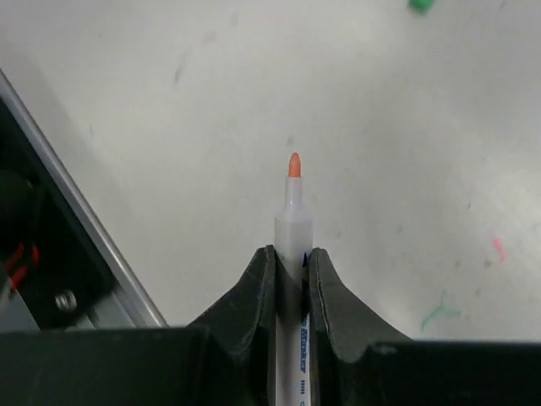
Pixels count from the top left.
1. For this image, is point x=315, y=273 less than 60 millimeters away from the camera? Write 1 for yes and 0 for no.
0
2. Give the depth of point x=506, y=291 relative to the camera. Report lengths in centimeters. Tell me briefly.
In camera coordinates, point x=506, y=291 has a depth of 22.4 centimeters.
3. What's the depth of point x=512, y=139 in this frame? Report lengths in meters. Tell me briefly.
The estimated depth of point x=512, y=139 from the camera is 0.222 meters.
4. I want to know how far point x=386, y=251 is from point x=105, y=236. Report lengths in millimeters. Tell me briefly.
A string stretched from point x=386, y=251 to point x=105, y=236 would measure 200 millimeters.
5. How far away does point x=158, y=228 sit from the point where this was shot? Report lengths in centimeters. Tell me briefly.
From where the picture was taken, point x=158, y=228 is about 30.1 centimeters away.
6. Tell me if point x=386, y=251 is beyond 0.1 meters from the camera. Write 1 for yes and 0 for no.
1
